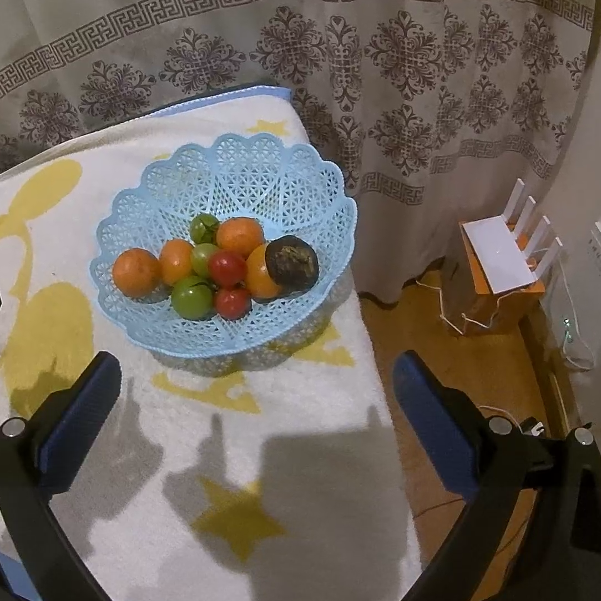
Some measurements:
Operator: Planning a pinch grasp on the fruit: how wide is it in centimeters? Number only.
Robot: 2.8
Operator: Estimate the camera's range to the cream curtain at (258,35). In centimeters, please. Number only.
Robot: 44.7
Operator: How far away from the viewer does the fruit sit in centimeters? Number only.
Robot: 24.6
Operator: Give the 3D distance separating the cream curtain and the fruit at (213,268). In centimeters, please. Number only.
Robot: 40.8
